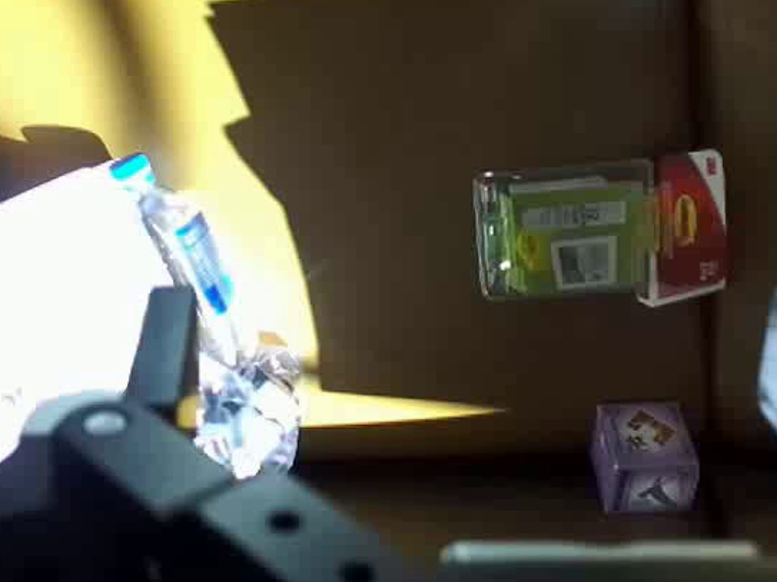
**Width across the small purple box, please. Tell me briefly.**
About 7.8 cm.

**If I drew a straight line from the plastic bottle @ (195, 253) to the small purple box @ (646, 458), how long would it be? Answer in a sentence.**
I'd say 37.6 cm.

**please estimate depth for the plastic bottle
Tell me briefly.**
About 80.6 cm.

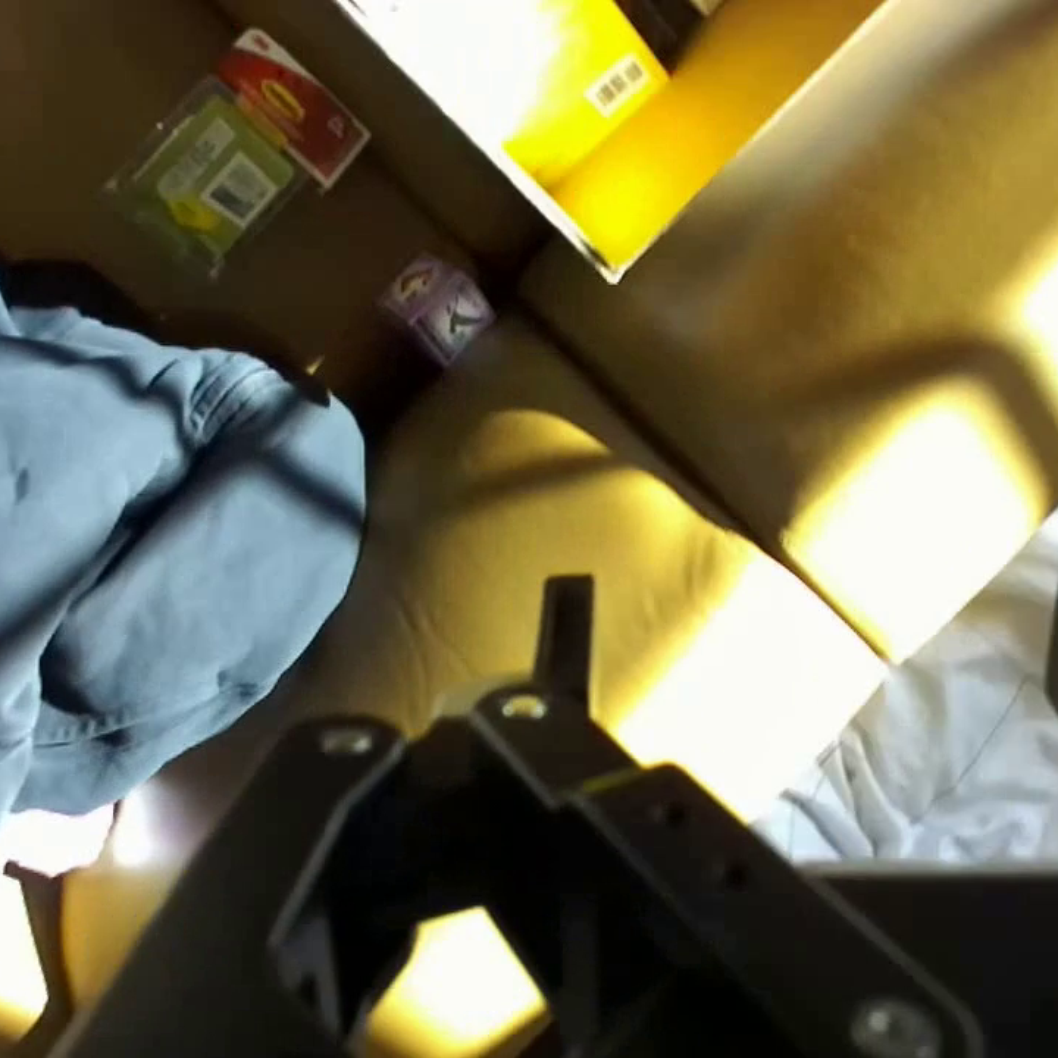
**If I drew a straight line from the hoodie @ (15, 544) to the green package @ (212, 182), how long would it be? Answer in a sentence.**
I'd say 31.1 cm.

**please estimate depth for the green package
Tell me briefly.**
About 81.5 cm.

